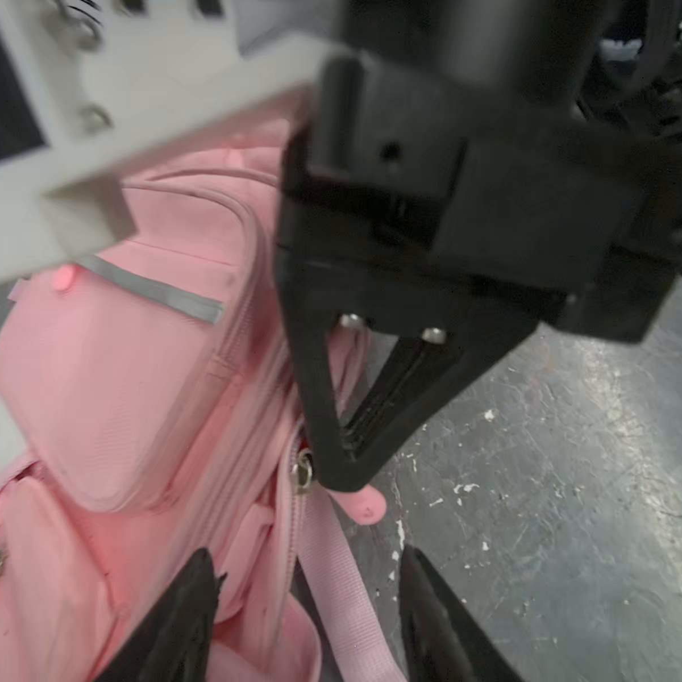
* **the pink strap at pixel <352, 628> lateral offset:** right by 1 in
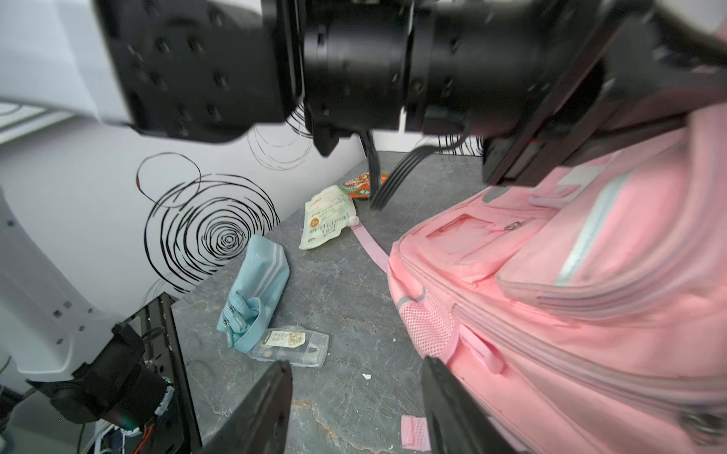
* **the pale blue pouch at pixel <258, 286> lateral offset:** left by 6 in
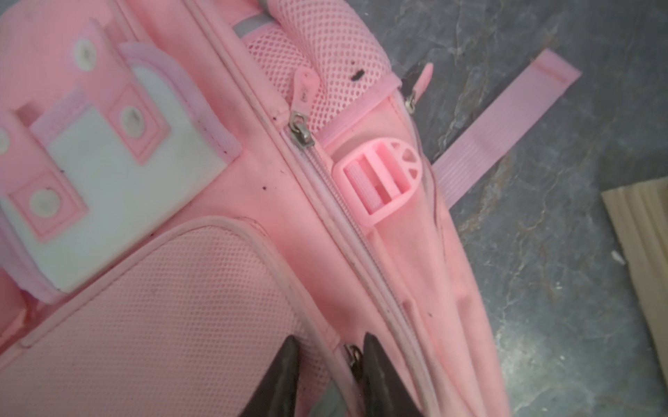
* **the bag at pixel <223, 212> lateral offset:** left by 2 in
